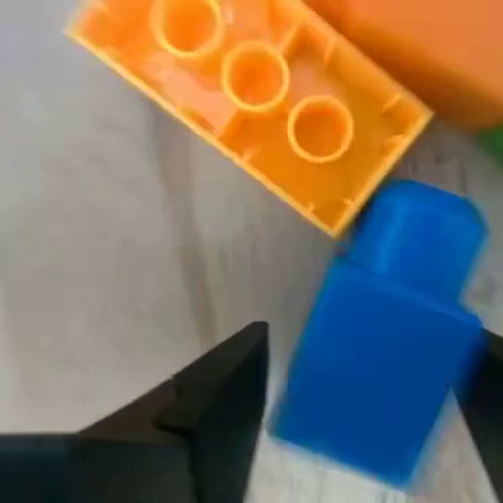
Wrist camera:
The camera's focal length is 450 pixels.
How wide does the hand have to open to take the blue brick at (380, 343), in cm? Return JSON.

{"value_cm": 3.1}

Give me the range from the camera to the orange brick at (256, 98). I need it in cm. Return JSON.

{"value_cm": 8.6}

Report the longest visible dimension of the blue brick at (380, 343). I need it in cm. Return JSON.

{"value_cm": 5.6}

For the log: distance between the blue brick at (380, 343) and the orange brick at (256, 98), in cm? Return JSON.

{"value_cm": 5.1}

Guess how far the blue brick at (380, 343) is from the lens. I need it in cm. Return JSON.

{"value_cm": 8.2}

